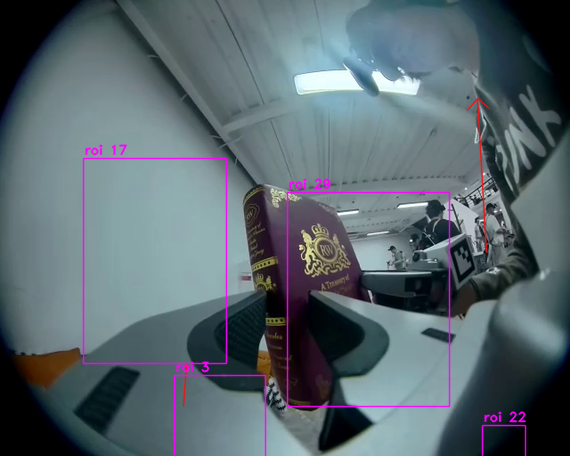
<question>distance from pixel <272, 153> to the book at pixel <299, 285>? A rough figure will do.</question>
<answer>2113 mm</answer>
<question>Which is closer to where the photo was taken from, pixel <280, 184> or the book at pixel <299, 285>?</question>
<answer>the book at pixel <299, 285></answer>
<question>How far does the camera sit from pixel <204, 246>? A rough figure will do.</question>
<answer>1147 mm</answer>
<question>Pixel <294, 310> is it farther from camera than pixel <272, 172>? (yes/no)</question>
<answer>no</answer>
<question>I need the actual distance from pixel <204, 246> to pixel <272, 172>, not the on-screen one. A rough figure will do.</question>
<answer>1690 mm</answer>
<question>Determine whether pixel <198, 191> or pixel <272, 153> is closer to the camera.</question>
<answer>pixel <198, 191></answer>
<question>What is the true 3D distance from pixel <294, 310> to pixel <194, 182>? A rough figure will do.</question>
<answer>1397 mm</answer>
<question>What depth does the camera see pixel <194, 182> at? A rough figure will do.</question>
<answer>1076 mm</answer>
